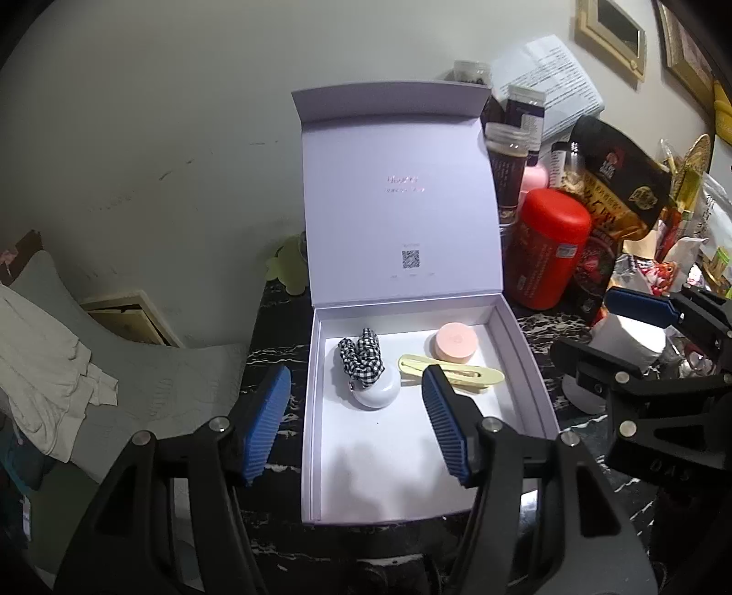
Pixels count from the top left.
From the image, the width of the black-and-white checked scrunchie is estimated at 3.6cm.
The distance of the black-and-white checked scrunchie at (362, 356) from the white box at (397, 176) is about 19.6cm.
